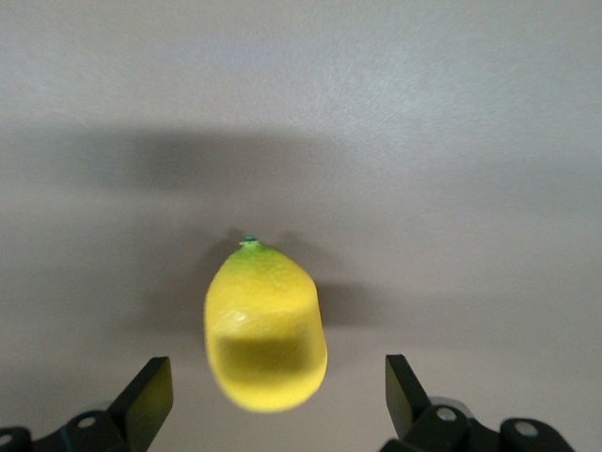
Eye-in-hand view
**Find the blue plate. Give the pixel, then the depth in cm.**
Blue plate not visible

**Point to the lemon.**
267,327

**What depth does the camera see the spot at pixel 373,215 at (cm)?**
20.5 cm

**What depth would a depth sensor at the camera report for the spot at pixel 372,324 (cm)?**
22.3 cm

